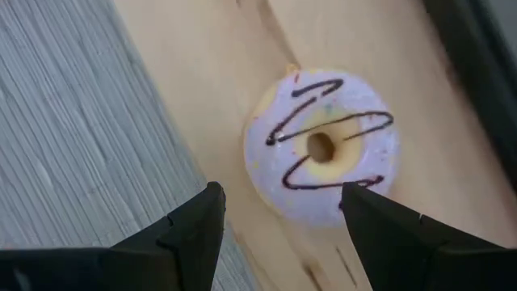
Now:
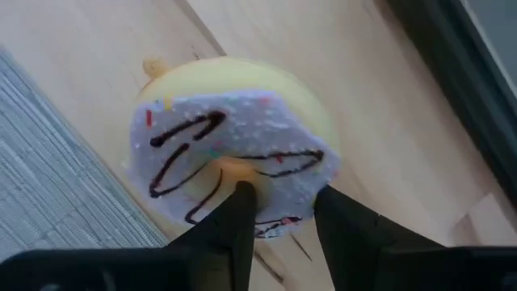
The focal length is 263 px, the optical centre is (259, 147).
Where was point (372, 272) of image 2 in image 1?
on the gripper
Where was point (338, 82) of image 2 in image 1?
[404, 134]
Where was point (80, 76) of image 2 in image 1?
[195, 95]
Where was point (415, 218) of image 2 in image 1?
hidden
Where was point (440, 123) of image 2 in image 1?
[492, 184]
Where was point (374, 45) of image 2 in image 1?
[439, 107]
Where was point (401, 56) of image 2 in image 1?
[461, 120]
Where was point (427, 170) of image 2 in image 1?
[476, 226]
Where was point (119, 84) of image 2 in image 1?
[224, 106]
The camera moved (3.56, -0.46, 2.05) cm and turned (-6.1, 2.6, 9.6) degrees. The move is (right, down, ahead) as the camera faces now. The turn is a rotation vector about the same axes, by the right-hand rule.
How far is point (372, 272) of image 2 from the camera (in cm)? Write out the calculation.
Match in image 1: it moves with the camera, so can't triangulate
Estimated depth: about 6.1 cm
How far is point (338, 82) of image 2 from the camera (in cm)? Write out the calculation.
Match in image 1: (404, 134)
Lens distortion: small
With the camera's turn undone = (404, 134) rotated by (6.1, -2.6, -9.6) degrees = (385, 83)
Disparity in x = 385 - 338 = 47 px
Pixels from centre = 385 - 259 = 126 px
Depth = (focal length * move right - pixels from centre * move ahead) / disparity = (263 * 3.56 - 126 * 2.05) / 47 = (936.28 - 258.3) / 47 = 677.98 / 47 = 14.4 cm
